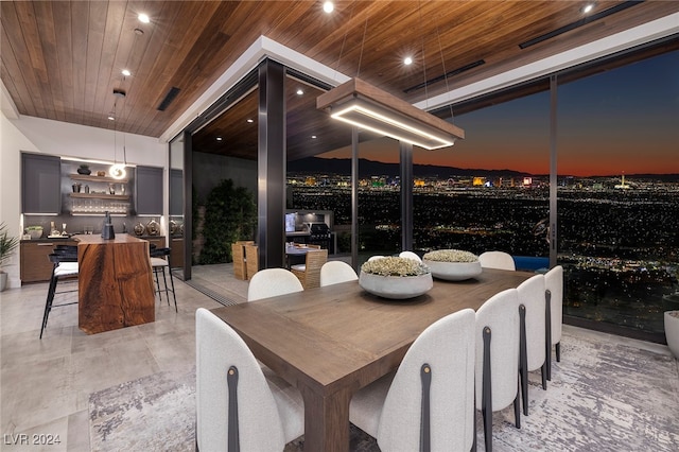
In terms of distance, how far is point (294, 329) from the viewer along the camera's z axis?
4.29 feet

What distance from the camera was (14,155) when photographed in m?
5.16

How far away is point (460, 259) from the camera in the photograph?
2.37 m

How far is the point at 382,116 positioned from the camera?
76.6 inches

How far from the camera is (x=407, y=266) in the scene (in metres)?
1.82

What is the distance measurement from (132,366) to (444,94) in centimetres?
486

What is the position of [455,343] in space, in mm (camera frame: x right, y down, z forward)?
(401, 405, 1009)

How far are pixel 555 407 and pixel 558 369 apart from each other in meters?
0.63

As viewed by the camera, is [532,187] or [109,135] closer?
[532,187]

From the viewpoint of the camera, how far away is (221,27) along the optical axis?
9.40 feet

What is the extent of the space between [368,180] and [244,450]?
14.2 ft

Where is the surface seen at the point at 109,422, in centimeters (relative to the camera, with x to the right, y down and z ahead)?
(-137, 118, 175)

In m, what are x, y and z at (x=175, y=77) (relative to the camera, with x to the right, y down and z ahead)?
(-2.17, -1.96, 3.88)

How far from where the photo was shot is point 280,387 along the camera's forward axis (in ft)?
4.51

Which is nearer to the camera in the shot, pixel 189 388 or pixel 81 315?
pixel 189 388

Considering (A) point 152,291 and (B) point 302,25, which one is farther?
(A) point 152,291

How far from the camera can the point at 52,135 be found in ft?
18.3

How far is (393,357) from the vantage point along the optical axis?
110 cm

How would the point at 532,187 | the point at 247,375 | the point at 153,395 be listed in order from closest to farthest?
the point at 247,375 → the point at 153,395 → the point at 532,187

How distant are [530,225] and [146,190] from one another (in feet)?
24.8

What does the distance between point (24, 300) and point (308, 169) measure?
5955 millimetres

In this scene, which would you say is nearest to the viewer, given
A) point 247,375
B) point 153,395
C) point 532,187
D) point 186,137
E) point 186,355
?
point 247,375

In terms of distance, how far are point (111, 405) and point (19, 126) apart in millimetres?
6172
